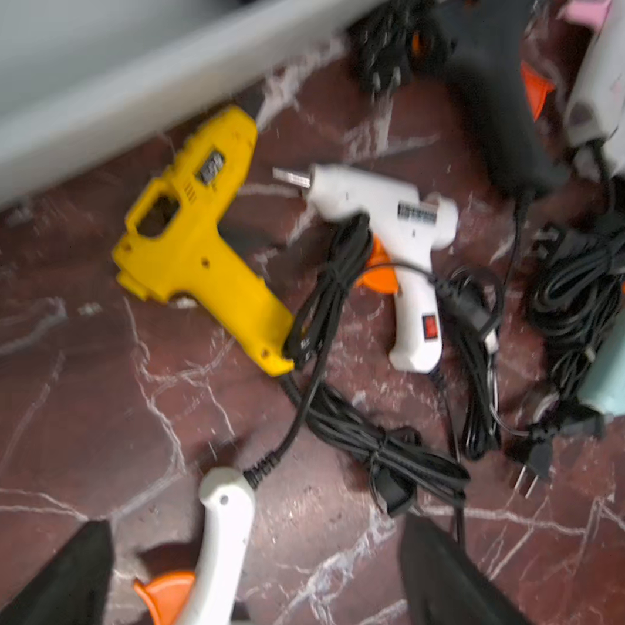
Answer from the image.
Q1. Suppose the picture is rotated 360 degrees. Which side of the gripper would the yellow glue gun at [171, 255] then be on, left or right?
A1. Left

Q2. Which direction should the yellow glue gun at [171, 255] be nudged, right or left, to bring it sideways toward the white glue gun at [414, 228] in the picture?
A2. Right

